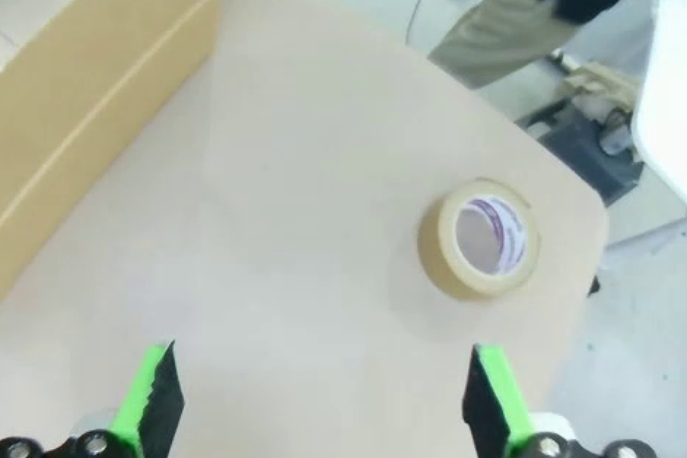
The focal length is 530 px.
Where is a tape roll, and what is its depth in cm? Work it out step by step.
Position in the image: (477, 237)
Opposite edges: (454, 192), (504, 293)
Size in the image = √((504 - 454)² + (293 - 192)²) = 113 px
Real size ≈ 10.6 cm
Depth = focal length · real size / size in the image = 530 · 10.6 / 113 = 49.7 cm
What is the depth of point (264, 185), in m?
0.497
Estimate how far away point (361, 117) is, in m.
0.536
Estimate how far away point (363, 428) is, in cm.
45.2
